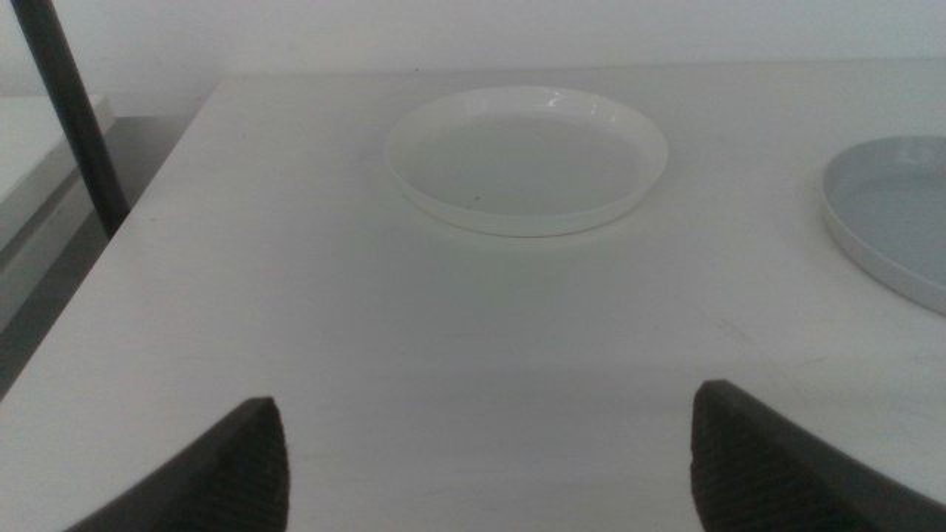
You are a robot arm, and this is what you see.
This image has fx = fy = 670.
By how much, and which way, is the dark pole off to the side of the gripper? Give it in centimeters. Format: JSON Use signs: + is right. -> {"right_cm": -23}
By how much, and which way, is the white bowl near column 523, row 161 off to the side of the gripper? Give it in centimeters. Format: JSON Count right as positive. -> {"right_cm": 3}
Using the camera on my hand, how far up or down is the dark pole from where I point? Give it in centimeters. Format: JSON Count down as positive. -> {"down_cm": -6}
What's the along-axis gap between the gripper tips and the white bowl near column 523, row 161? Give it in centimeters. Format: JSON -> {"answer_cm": 35}
